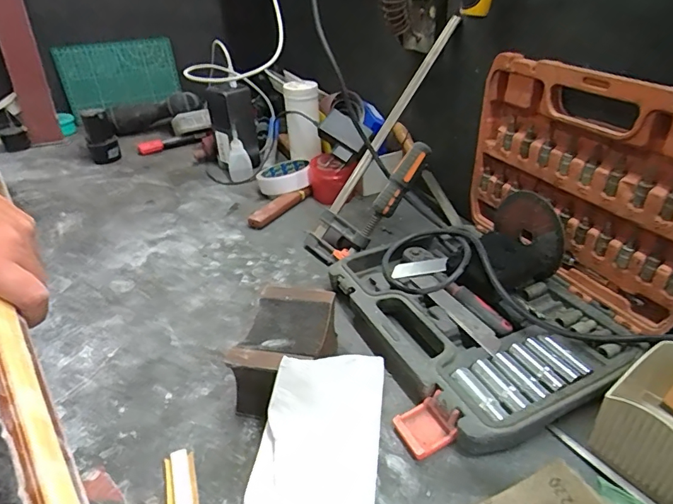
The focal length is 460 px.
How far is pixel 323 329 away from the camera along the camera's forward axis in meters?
0.37

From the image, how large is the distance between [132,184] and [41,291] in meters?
0.46

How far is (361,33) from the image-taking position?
74.6 cm

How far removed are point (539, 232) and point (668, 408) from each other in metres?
0.20

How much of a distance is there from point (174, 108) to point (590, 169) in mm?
737

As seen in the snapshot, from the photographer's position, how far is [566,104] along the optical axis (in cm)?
39.8

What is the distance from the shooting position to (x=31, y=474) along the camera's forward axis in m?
0.22

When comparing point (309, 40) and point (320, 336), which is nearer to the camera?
point (320, 336)

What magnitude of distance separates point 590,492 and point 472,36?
0.47m

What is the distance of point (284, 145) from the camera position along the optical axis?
0.80 m

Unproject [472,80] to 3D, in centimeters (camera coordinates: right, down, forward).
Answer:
(16.5, -20.8, 55.2)

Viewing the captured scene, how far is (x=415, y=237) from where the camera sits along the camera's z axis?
51.2 centimetres

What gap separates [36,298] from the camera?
1.036 feet

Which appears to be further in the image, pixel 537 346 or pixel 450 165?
pixel 450 165

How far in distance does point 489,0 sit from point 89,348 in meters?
0.50

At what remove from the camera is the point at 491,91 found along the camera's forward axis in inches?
18.46

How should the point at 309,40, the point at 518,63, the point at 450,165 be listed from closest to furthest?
the point at 518,63 < the point at 450,165 < the point at 309,40

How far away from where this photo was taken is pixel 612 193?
1.249ft

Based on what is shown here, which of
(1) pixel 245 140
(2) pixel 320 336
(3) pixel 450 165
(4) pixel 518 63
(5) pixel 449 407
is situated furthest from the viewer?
(1) pixel 245 140

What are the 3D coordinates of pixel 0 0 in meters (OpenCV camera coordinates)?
(-0.556, -0.417, 0.795)

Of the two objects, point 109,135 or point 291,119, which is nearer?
point 291,119

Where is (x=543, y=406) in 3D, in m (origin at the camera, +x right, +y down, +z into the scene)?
(0.148, 0.110, 0.323)

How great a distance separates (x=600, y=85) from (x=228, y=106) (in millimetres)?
505
